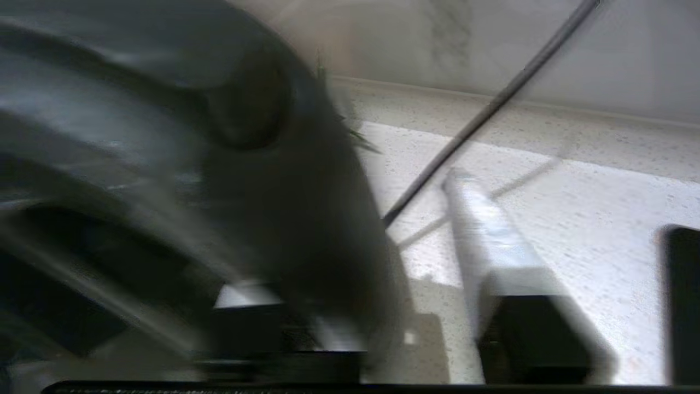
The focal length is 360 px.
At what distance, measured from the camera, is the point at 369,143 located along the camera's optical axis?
40.2 centimetres

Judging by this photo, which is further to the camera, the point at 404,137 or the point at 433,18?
the point at 404,137

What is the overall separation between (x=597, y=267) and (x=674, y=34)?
16.7 centimetres

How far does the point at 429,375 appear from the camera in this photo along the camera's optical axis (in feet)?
0.778

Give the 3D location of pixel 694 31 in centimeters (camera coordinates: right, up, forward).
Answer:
(21.5, 10.7, 21.8)

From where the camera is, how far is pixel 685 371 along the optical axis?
214 mm

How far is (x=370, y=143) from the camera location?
401mm

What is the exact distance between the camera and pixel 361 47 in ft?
1.176

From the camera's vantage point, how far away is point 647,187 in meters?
0.295

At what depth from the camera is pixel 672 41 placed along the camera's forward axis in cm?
23.0

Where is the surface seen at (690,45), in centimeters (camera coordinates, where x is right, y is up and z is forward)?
(21.7, 10.0, 22.2)

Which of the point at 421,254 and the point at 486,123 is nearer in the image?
the point at 421,254

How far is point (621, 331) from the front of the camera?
23.8cm

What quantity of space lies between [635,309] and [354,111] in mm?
335

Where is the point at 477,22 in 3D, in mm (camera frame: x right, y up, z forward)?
(106, 150, 293)

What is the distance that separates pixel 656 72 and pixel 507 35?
10.9cm

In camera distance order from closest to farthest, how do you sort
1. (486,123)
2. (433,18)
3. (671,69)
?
(671,69), (433,18), (486,123)

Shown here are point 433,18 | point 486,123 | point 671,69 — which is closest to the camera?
point 671,69

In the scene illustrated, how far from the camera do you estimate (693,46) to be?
221 mm

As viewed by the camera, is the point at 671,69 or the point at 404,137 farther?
the point at 404,137

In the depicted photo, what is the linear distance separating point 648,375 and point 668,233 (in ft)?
0.369

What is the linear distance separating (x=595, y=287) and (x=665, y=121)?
0.130m

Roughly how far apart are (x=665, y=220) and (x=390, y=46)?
27.9 cm
